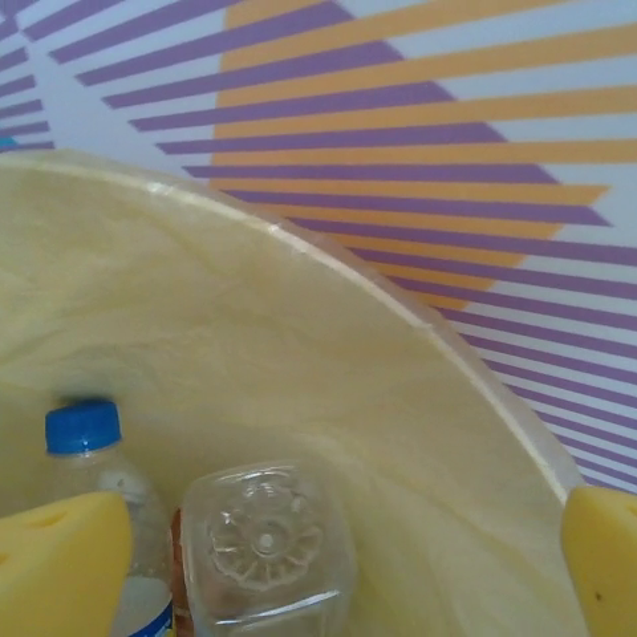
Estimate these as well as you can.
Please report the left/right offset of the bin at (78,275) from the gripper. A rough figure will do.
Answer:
For the bin at (78,275): 0.07m to the left.
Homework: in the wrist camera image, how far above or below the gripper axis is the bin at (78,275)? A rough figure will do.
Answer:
A correction of 0.02m up.
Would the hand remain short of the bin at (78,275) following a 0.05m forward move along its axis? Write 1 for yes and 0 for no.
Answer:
1
